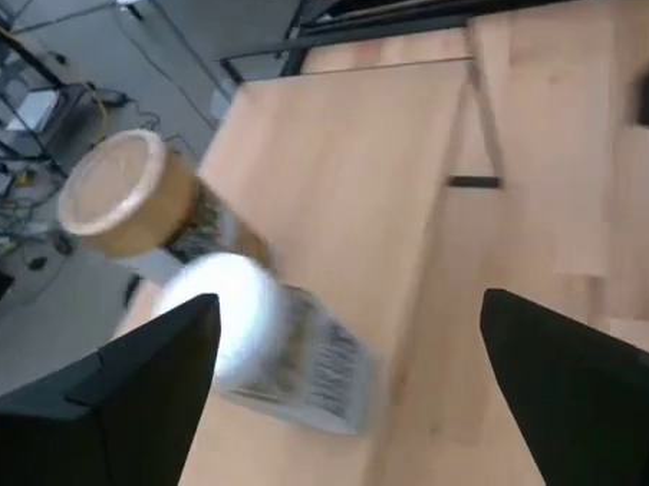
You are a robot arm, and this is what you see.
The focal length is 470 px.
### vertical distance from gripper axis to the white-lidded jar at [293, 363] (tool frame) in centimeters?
down: 4.1 centimetres

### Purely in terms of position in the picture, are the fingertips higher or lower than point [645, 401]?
higher

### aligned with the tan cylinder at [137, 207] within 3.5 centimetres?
no

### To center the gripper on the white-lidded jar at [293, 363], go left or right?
left

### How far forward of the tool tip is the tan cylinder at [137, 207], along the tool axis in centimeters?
8.9 centimetres

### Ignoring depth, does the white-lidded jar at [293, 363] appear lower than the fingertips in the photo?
yes

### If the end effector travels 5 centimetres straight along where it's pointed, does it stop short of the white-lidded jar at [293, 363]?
no

